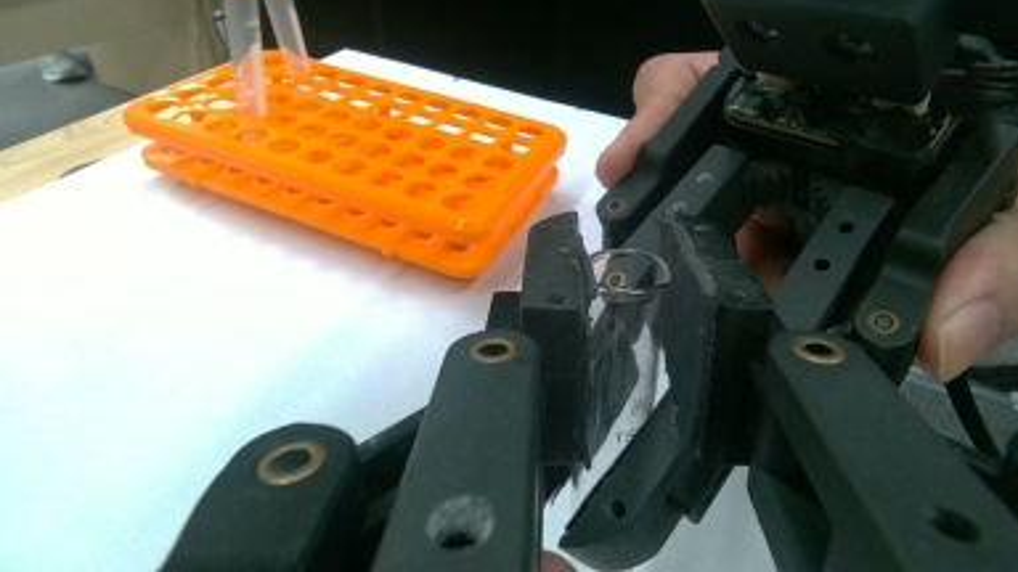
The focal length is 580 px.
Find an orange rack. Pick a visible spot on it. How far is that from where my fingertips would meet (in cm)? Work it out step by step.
Where the fingertips would meet: at (614, 286), depth ≈ 11.2 cm
Orange rack: at (398, 168), depth ≈ 31.3 cm
Forward = object depth − fingertip depth = 31.3 − 11.2 = 20.1 cm
Right of the fingertips ≈ -9.8 cm
Down from the fingertips ≈ -5.3 cm
Distance = √(forward² + right² + down²) = √(20.1² + (-9.8)² + (-5.3)²) = 23.0 cm
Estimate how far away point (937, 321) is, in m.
0.10
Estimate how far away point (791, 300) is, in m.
0.10
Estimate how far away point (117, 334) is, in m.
0.27
